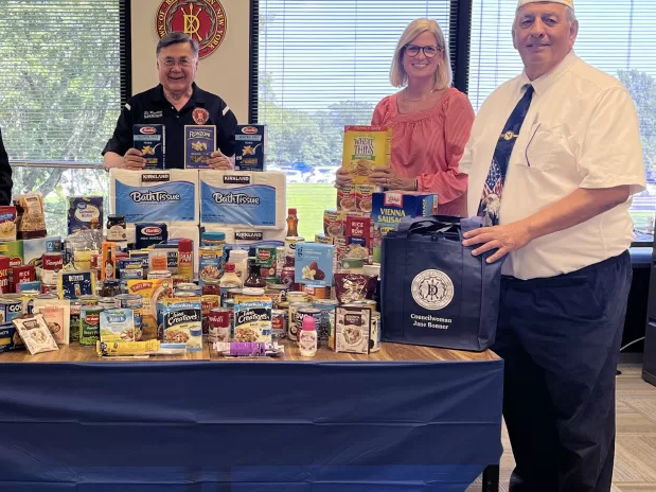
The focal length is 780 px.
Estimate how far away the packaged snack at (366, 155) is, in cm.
266.6
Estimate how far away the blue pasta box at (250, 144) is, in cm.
281.2
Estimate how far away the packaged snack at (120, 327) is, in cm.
211.5
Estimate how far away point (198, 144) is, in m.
2.793
